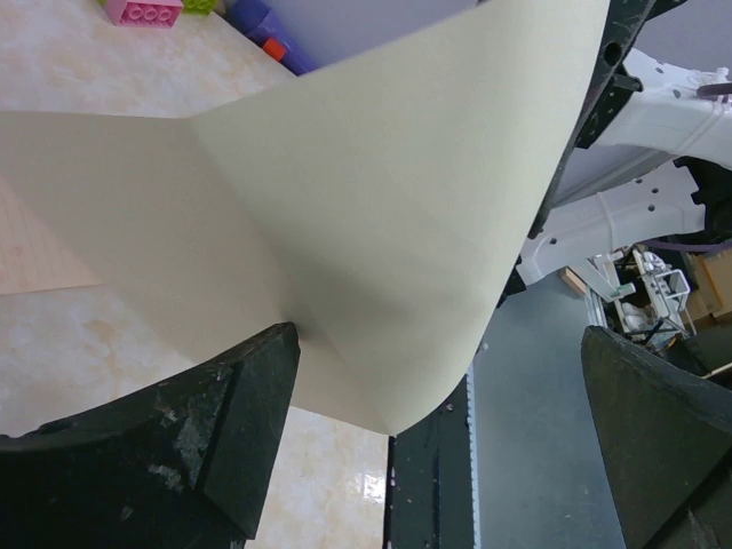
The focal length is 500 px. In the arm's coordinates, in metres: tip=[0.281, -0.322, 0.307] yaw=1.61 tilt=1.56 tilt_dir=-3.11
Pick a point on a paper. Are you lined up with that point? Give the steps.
Paper: at (25, 262)
Spot straight below the gripper: (126, 514)
Error right in the picture ≈ -0.121 m
Error up in the picture ≈ 0.138 m
Picture right, in the arm's axes = (cos(yaw), sin(yaw)) = (cos(1.61), sin(1.61)) = (-0.039, 0.999)
Picture up, in the arm's axes = (-sin(yaw), cos(yaw)) = (-0.999, -0.039)
Move = error right × picture right + error up × picture up = -0.121 × (-0.039, 0.999) + 0.138 × (-0.999, -0.039) = (-0.133, -0.126) m
Target = tip + move = (0.281, -0.322) + (-0.133, -0.126) = (0.148, -0.448) m
Length of the move = √((-0.133)² + (-0.126)²) = 0.183 m
Lined up (within 0.02 m)? 0.183 ≥ 0.02, so no
